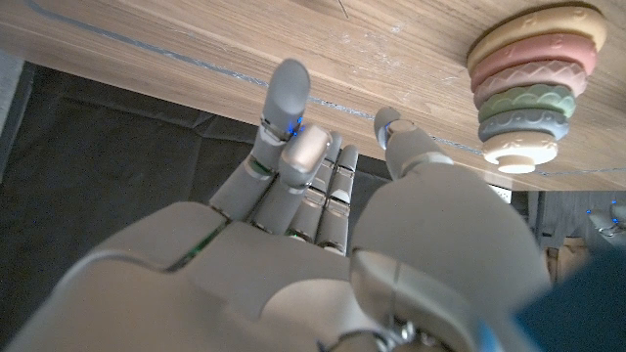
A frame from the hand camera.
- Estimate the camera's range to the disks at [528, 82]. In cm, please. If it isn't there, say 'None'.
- approximately 18.4cm
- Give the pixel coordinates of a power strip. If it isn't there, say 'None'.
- None
